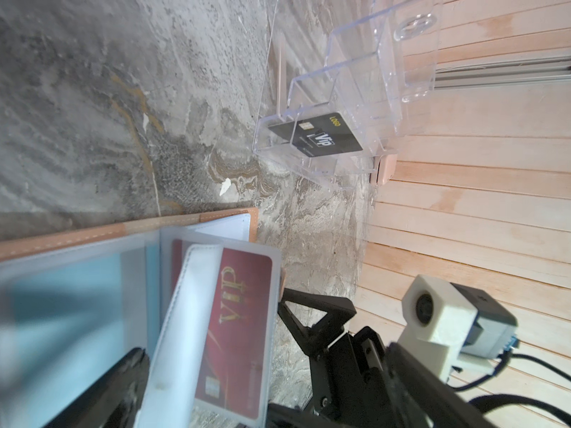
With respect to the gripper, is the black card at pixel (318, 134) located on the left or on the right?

Right.

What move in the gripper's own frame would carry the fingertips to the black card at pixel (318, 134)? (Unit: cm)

4.2 centimeters right, 5.8 centimeters up, 13.5 centimeters forward.

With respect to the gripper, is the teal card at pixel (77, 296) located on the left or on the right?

Left.

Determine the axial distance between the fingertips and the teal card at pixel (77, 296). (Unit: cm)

1.1 centimeters.

